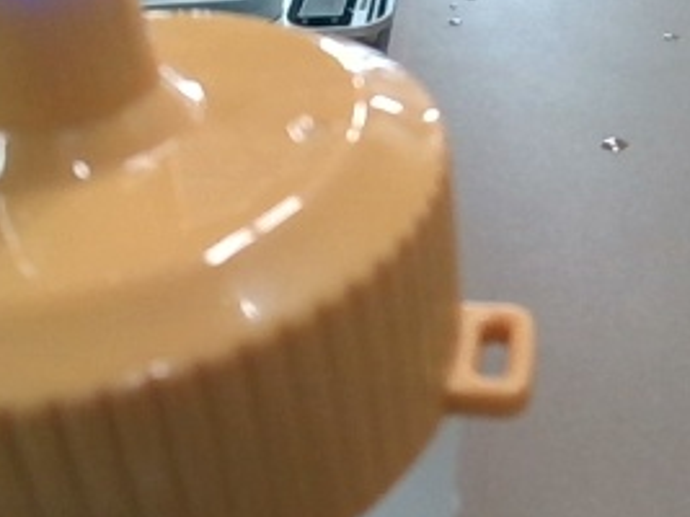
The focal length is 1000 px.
Operator: the depth at the orange nozzle cap near 73,327 (cm)?
Robot: 6.5 cm.
Operator: need distance the orange nozzle cap near 73,327 to pixel 399,210
Report lengths in cm.
Robot: 2.5 cm.
Operator: Pixel 471,115 and pixel 399,210: which of them is farther from the lens?
Robot: Pixel 471,115.
Operator: Estimate how far from the lens pixel 40,254 is. Report lengths in cm.
Robot: 6.9 cm.
Operator: how much further back is pixel 507,34 compared to pixel 649,440
Report lengths in cm.
Robot: 23.6 cm.
Operator: Determine the distance from pixel 40,254 to pixel 507,34. Report lengths in cm.
Robot: 45.2 cm.
Operator: How far from the camera would you say pixel 280,412 is (cm)?
Robot: 7.0 cm.
Operator: What's the 3D distance pixel 471,115 to pixel 280,412 (cm)?
Robot: 36.7 cm.
